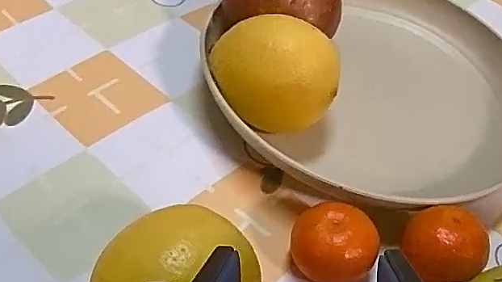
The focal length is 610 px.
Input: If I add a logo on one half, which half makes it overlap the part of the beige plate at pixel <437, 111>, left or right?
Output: right
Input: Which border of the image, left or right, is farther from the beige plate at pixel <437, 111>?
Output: left
